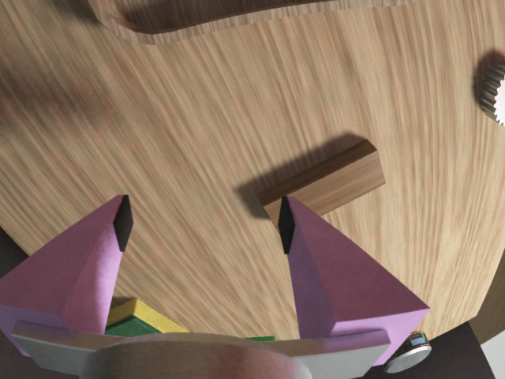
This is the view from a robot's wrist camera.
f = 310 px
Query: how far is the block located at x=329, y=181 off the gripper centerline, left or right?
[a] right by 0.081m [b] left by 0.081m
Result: [a] right by 0.081m
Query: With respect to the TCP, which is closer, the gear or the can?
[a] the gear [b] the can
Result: [a] the gear
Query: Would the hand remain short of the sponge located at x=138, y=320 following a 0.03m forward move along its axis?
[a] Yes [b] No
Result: [a] Yes
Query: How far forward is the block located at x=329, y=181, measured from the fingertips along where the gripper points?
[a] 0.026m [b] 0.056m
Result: [b] 0.056m
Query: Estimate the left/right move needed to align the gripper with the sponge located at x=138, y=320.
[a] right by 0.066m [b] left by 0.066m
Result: [b] left by 0.066m
